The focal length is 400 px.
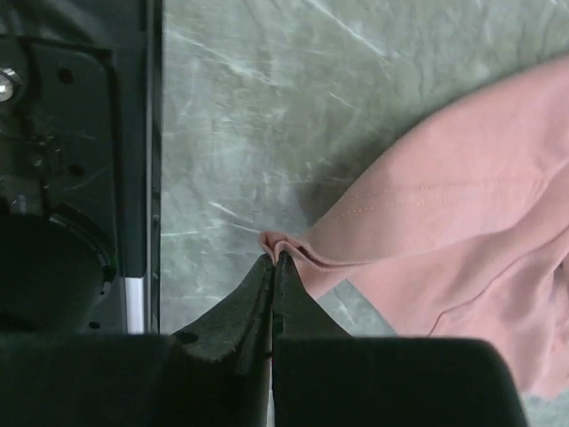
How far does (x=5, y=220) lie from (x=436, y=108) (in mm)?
188

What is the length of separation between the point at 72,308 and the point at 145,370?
151mm

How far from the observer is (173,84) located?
16.2 centimetres

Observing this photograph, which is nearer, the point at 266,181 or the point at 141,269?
the point at 266,181

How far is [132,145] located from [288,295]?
4.38 inches

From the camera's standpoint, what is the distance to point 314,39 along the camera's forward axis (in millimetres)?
155

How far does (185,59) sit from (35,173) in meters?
0.084

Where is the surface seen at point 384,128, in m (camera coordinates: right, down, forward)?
(0.045, -0.038, 0.179)

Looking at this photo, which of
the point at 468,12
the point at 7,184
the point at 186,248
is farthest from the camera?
the point at 186,248

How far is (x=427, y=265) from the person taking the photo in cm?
22.8

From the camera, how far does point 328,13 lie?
0.150m

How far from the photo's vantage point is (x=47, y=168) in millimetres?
174

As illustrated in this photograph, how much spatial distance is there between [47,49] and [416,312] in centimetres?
22.7

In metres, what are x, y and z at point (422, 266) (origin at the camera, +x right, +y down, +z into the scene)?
(0.079, 0.030, 0.228)

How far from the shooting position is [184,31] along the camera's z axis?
0.494ft

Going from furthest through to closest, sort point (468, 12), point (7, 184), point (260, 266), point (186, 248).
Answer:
point (186, 248) → point (7, 184) → point (468, 12) → point (260, 266)

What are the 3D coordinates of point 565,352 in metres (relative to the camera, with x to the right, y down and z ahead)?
(0.204, 0.100, 0.285)

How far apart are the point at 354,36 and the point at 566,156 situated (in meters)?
0.121

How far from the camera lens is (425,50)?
160 millimetres

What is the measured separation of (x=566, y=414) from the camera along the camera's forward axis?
1.139 ft

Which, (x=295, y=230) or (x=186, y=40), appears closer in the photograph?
(x=186, y=40)

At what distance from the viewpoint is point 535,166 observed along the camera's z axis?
0.194 m

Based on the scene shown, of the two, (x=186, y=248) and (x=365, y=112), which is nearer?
(x=365, y=112)
